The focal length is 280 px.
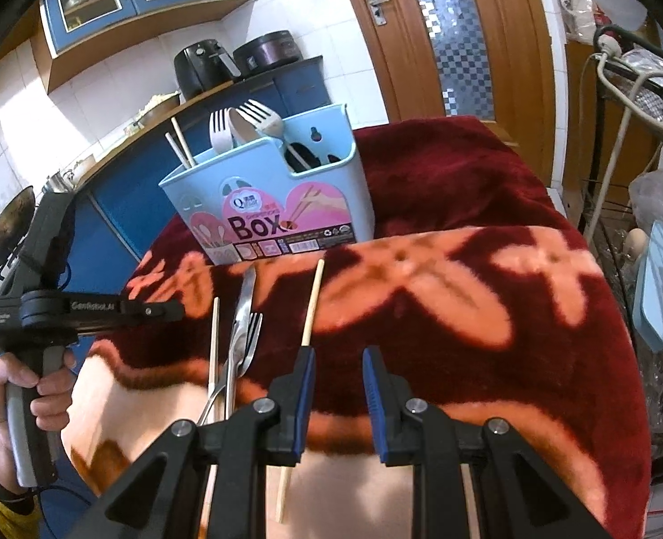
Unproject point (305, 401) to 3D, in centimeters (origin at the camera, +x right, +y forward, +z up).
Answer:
(-0.8, 7.8, -4.1)

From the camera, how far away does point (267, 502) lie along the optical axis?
0.348 feet

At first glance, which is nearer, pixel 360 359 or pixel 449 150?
pixel 360 359

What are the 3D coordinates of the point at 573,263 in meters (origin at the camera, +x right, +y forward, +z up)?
(0.176, 0.142, 0.008)

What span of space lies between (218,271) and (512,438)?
0.28 meters

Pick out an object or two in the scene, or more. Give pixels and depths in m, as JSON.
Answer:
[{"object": "blue box", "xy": [265, 216], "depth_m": 0.229}]

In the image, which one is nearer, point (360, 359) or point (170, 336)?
point (360, 359)

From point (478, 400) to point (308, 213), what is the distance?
18.3cm

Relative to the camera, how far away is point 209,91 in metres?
0.69

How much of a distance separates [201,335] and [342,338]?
128 millimetres

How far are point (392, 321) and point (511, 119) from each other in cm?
134.8

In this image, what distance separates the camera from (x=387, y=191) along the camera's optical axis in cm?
28.0

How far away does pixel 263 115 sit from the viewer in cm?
21.8

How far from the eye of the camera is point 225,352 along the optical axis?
0.633ft

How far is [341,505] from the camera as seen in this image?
9.7 centimetres

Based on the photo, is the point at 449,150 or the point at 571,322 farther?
the point at 449,150

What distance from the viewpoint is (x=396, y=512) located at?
8.8cm

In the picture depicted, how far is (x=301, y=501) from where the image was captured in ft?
0.34
